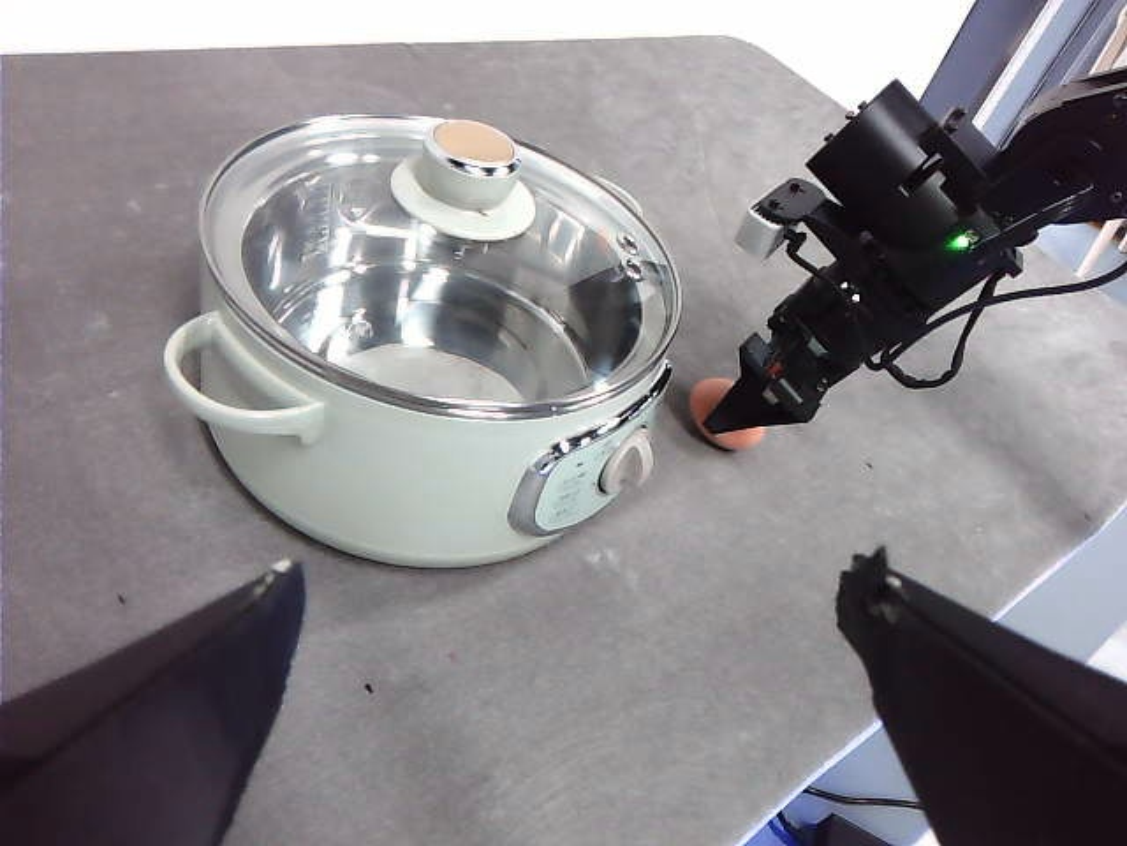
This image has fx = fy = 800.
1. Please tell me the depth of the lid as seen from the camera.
51.2 cm
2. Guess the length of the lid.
23.8 cm
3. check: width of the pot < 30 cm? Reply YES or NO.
YES
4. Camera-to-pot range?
53.7 cm
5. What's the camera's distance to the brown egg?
56.4 cm
